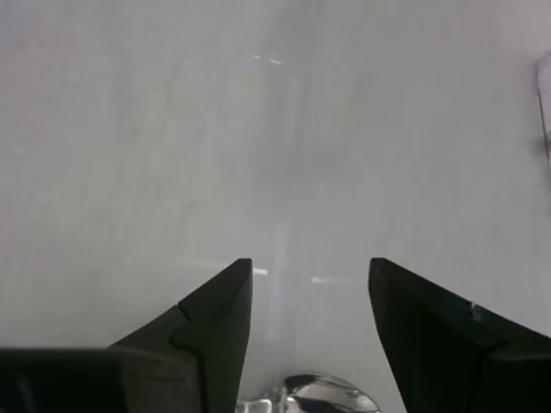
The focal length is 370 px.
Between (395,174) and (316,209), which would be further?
(395,174)

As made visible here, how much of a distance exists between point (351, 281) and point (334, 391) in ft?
0.195

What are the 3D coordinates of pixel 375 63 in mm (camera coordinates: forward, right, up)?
(271, 73, 105)

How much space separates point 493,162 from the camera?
0.270 m

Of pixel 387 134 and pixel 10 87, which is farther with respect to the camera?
pixel 387 134

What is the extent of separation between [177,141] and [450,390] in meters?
0.187

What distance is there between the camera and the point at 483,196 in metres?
0.258

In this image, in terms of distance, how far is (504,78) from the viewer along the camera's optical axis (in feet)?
0.986

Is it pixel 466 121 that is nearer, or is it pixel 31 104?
pixel 31 104

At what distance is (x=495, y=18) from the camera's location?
0.321 m

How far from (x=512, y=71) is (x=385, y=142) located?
0.150m

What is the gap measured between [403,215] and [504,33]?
209mm

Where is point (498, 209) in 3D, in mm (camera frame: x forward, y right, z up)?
(258, 156, -2)

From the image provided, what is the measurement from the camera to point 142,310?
18.4 centimetres

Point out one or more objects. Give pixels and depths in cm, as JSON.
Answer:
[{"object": "silver spoon bowl", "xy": [307, 395], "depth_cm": 18.1}]

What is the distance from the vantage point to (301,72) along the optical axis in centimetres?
25.2

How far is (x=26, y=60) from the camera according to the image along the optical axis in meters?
0.208

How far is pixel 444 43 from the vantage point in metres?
0.296
